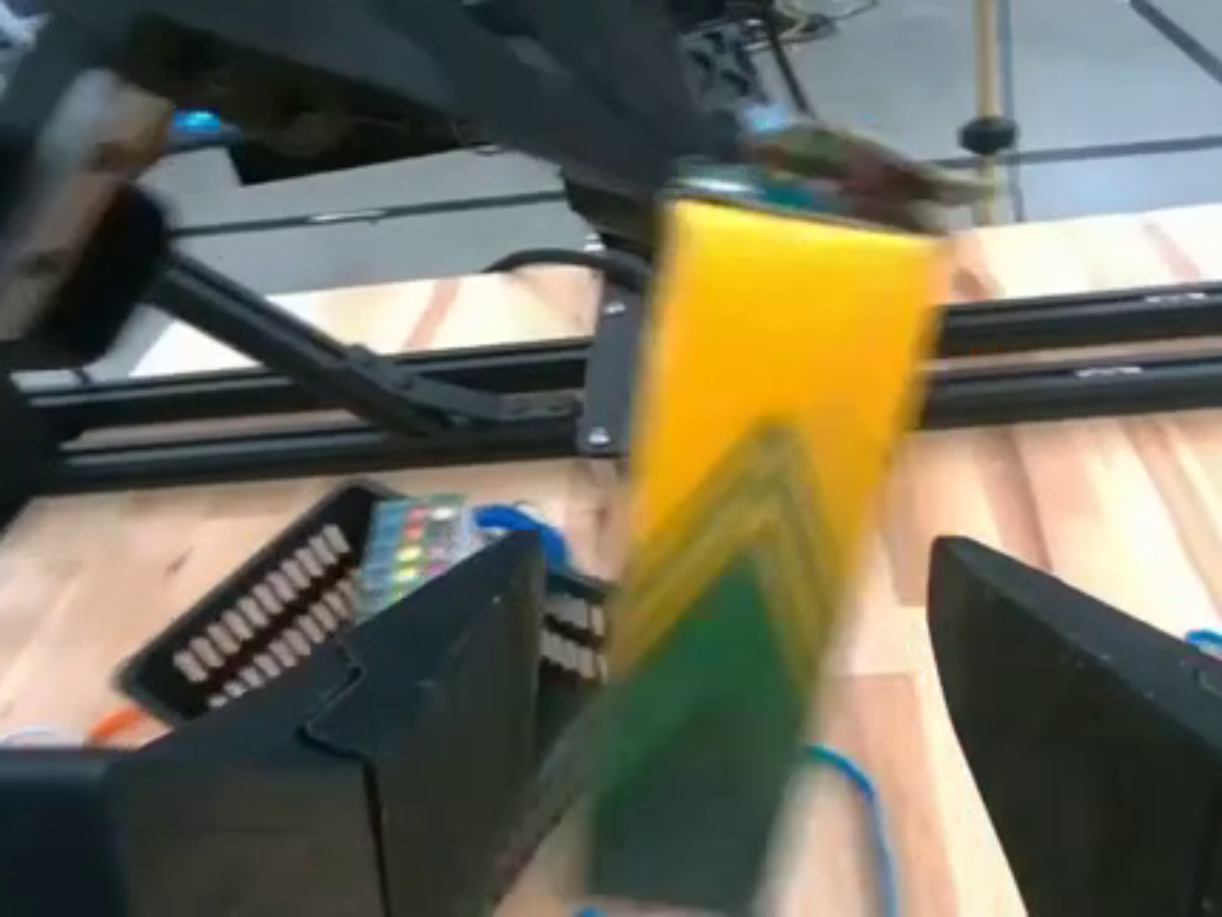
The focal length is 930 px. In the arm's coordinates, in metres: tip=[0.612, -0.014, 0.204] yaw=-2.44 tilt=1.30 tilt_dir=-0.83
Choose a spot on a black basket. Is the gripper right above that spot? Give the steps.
Black basket: pixel (272, 613)
Where the gripper would land: (757, 567)
Gap right in the picture ≈ -0.184 m
Gap up in the picture ≈ 0.159 m (as if seen from straight overhead; perspective puts the point's pixel below the landing spot)
Picture right, in the arm's axes = (cos(yaw), sin(yaw)) = (cos(-2.44), sin(-2.44)) = (-0.764, -0.645)
Picture up, in the arm's axes = (-sin(yaw), cos(yaw)) = (0.645, -0.764)
Move = gap right × picture right + gap up × picture up = -0.184 × (-0.764, -0.645) + 0.159 × (0.645, -0.764) = (0.243, -0.003) m
Goal = tip + move = (0.612, -0.014) + (0.243, -0.003) = (0.855, -0.017) m
Distance to move = √(0.243² + (-0.003)²) = 0.243 m
Lined up (within 0.02 m)? 0.243 ≥ 0.02, so no
